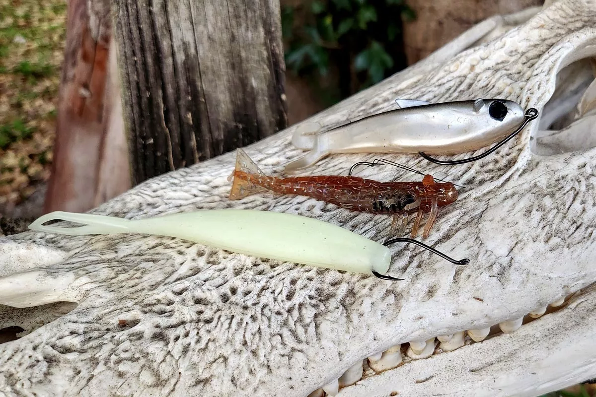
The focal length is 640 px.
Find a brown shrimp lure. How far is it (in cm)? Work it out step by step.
Location: (351, 193)
Opposite edges: (230, 175), (452, 202)
Span in the image = √((452 - 230)² + (202 - 175)²) = 224 px
True span ≈ 8.1 cm
Distance from the camera = focal length × true span / span in the image = 640 × 8.1 / 224 = 23.1 cm
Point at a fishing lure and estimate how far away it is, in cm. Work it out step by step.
Location: (253, 235)
Opposite edges: (38, 218), (467, 259)
Span in the image = √((467 - 38)² + (259 - 218)²) = 431 px
True span ≈ 14.6 cm
Distance from the camera = focal length × true span / span in the image = 640 × 14.6 / 431 = 21.7 cm
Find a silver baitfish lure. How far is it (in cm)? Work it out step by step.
Location: (412, 131)
Opposite edges: (294, 145), (523, 115)
Span in the image = √((523 - 294)² + (145 - 115)²) = 231 px
True span ≈ 8.7 cm
Distance from the camera = focal length × true span / span in the image = 640 × 8.7 / 231 = 24.1 cm
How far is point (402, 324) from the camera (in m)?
0.201
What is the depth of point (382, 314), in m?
0.202
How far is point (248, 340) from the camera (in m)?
0.199
